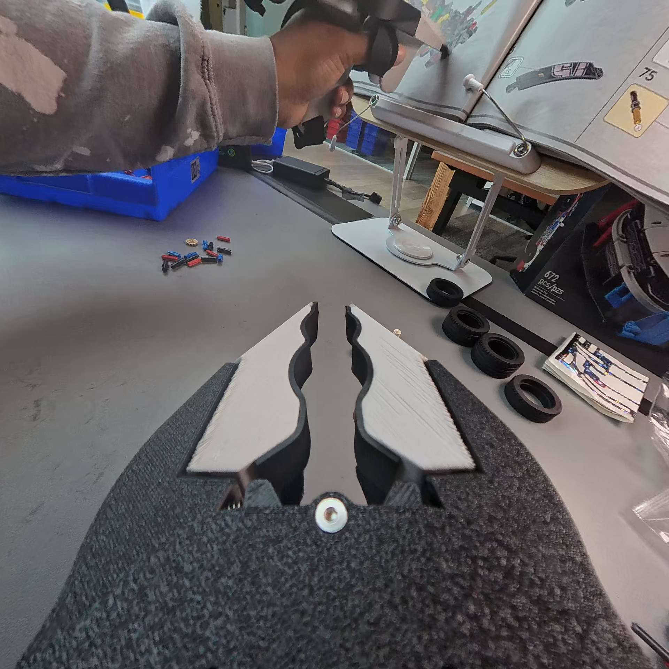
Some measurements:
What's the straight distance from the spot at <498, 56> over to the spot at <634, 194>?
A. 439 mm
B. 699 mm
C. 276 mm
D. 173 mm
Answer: D
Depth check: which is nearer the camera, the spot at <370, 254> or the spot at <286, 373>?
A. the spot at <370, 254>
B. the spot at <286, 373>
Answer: B
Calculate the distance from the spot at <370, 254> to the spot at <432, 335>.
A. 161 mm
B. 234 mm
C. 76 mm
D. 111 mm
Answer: A
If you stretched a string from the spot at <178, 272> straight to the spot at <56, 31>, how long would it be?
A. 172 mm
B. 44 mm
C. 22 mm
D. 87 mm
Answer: A
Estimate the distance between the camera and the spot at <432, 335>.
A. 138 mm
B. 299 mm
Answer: B
